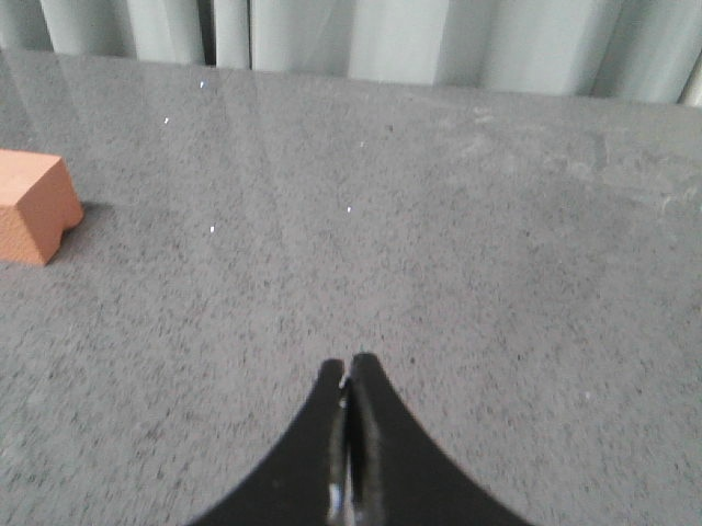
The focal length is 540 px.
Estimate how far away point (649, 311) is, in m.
0.41
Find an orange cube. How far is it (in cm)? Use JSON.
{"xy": [40, 205], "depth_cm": 41.1}
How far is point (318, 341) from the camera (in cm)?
38.2
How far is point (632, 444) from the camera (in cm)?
33.0
